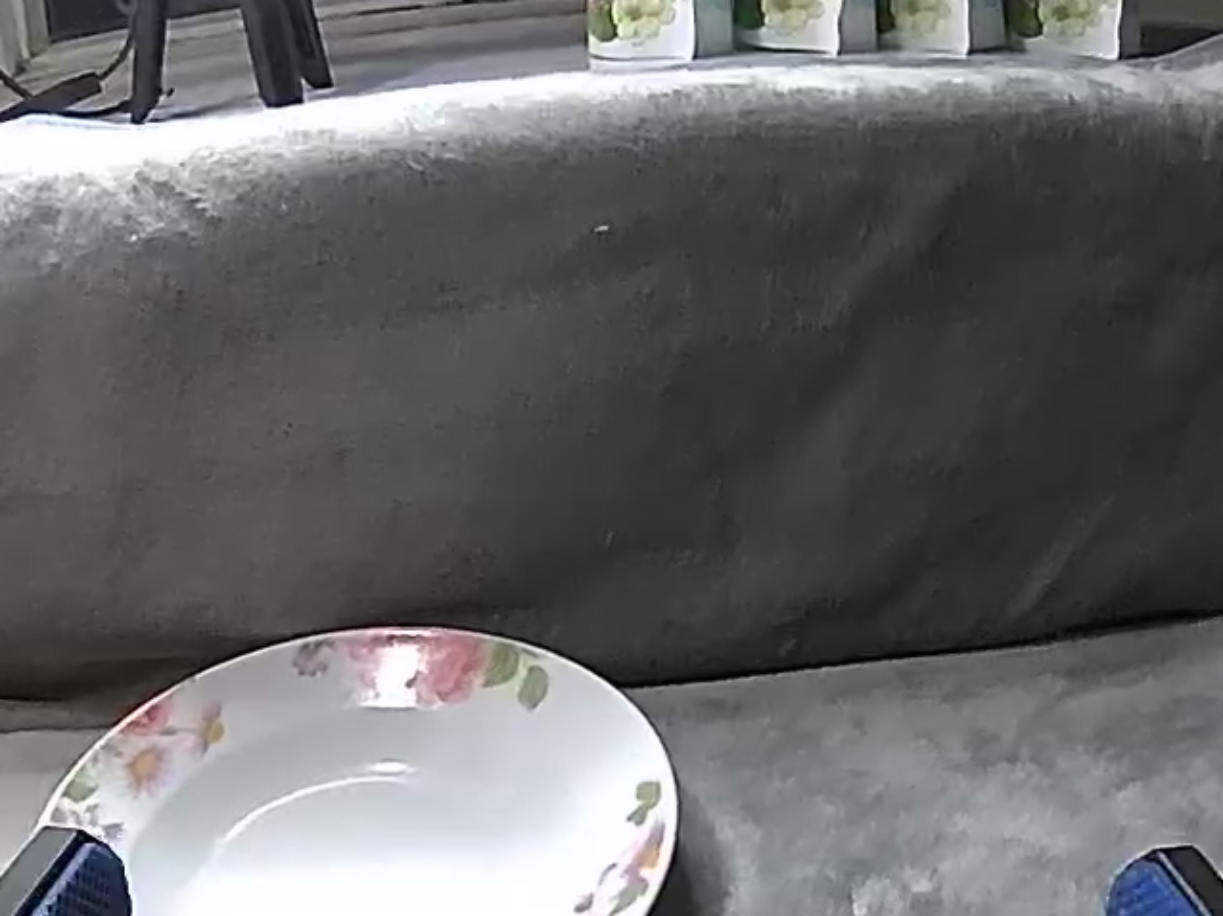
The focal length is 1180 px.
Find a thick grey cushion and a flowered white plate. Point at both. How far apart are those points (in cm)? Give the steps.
Thick grey cushion: at (712, 370), depth ≈ 35.4 cm
Flowered white plate: at (382, 846), depth ≈ 33.0 cm
Offset in the image plane ≈ 17.0 cm
Depth offset = 35.4 − 33.0 = 2.4 cm
Straight-line distance = √(offset in the image plane² + depth offset²) = √(17.0² + 2.4²) = 17.2 cm
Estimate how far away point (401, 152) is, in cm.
32.6
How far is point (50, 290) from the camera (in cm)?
32.5
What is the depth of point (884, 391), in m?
0.360
